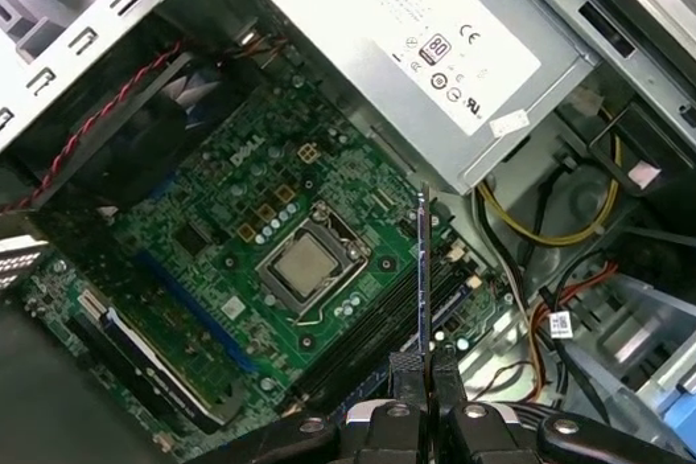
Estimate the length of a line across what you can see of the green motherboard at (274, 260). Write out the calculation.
Real size: about 24.8 cm
Endpoints: (91, 372), (406, 181)
Size in pixels = sqrt((406 - 91)^2 + (372 - 181)^2) = 368 px
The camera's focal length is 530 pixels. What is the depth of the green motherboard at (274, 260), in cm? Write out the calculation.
Distance from the camera = focal length * real size / size in pixels = 530 * 24.8 / 368 = 35.7 cm
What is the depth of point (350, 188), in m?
0.354
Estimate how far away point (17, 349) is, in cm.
32.3
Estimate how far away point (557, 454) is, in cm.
9.4
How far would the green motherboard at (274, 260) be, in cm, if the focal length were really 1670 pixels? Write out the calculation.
Distance from the camera = focal length * real size / size in pixels = 1670 * 24.8 / 368 = 112.5 cm
